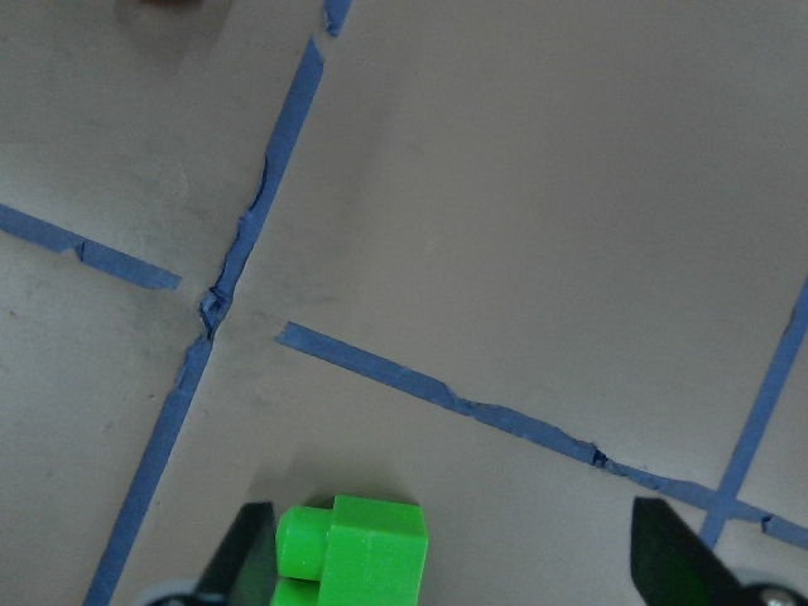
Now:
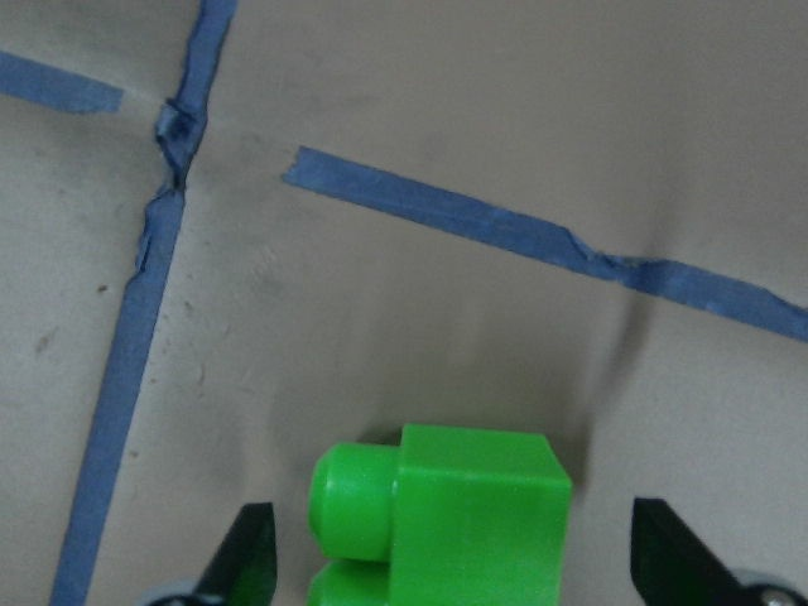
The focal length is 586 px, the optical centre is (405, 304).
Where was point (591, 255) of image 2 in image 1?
[457, 400]
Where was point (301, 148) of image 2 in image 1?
[288, 322]
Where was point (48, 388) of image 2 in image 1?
[106, 456]
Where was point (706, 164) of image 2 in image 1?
[526, 353]
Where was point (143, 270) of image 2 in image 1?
[179, 387]
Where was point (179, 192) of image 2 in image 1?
[209, 342]
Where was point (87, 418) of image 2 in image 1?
[130, 478]
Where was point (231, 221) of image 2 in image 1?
[240, 362]
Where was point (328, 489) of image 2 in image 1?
[288, 534]
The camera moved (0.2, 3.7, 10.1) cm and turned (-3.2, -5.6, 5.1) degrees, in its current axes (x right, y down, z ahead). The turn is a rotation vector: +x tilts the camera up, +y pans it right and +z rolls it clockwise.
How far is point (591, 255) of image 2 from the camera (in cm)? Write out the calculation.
In image 1: (457, 400)
Lens distortion: small
With the camera's turn undone = (457, 400) rotated by (3.2, 5.6, -5.1) degrees = (522, 360)
Shift in y = 360 − 255 = 105 px
Pixels from centre = 360 − 304 = 56 px
Depth = (focal length × move down − pixels from centre × move ahead) / shift = (586 × 3.7 − 56 × 10.1) / 105 = (2168.2 − 565.6) / 105 = 1602.6 / 105 = 15.3 cm
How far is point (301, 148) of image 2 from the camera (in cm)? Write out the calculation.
In image 1: (288, 322)
Lens distortion: small
With the camera's turn undone = (288, 322) rotated by (3.2, 5.6, -5.1) degrees = (347, 297)
Shift in y = 297 − 148 = 149 px
Pixels from centre = 297 − 304 = -7 px
Depth = (focal length × move down − pixels from centre × move ahead) / shift = (586 × 3.7 − (-7) × 10.1) / 149 = (2168.2 − (-70.7)) / 149 = 2238.9 / 149 = 15.0 cm
